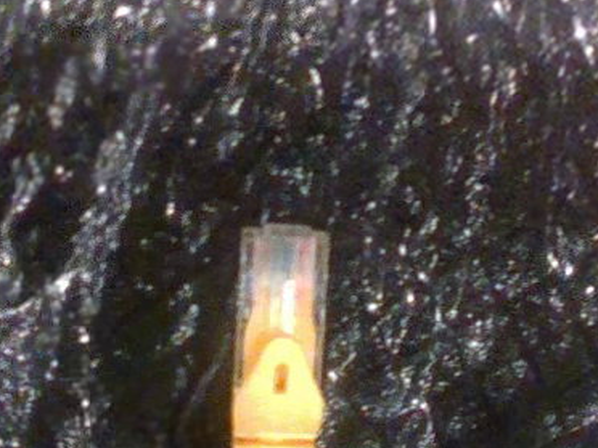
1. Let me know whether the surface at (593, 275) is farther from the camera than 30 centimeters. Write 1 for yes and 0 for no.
0
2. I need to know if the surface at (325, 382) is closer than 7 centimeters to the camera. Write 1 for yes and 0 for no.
0
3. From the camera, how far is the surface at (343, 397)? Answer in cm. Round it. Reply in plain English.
I'd say 15 centimeters.
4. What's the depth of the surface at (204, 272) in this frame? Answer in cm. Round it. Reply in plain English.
Roughly 14 centimeters from the viewpoint.
